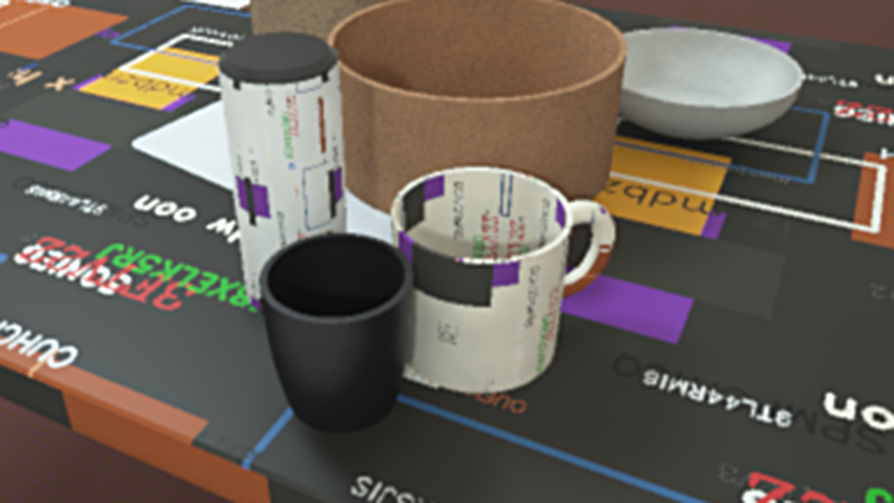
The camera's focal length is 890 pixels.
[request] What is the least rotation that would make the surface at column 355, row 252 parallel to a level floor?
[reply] 89°
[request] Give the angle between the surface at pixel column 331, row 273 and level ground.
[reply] 88°
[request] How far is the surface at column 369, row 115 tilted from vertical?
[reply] 0°
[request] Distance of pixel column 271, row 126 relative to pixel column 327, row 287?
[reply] 7.7 centimeters
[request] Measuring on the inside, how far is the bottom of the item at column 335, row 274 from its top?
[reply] 5.9 centimeters
